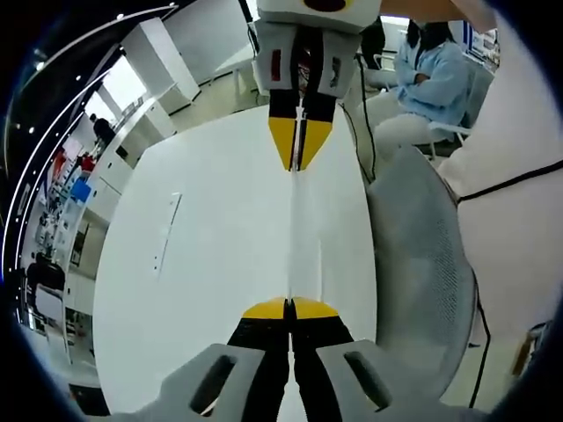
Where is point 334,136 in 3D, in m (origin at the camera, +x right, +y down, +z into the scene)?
(0.148, -0.226, 0.524)

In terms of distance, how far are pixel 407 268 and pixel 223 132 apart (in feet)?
2.547

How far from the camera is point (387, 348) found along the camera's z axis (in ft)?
0.784

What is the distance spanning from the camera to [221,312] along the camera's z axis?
0.358 meters

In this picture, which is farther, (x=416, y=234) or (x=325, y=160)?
(x=325, y=160)

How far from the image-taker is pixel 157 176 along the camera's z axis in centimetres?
69.1

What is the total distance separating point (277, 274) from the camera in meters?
0.375

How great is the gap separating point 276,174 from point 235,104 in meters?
2.391

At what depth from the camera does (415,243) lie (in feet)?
0.907

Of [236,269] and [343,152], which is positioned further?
[343,152]

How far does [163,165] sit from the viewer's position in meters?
0.721

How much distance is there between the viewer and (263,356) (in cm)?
5.3

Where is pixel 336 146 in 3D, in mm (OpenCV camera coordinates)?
(146, -187, 504)

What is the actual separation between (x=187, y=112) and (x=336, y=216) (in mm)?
3588

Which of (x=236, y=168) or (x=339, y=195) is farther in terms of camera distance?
(x=236, y=168)

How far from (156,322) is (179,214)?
0.359 m

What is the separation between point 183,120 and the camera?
2.618m

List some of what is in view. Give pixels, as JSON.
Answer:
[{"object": "clear plastic zip bag", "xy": [305, 236]}]
